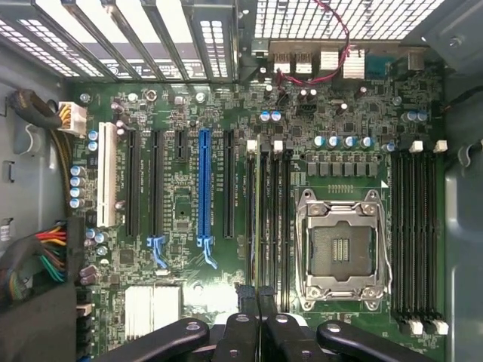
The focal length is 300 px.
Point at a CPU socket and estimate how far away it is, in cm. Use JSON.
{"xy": [343, 264], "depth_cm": 25.2}
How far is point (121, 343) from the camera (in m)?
0.252
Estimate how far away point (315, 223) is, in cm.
24.9
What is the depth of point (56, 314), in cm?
20.8
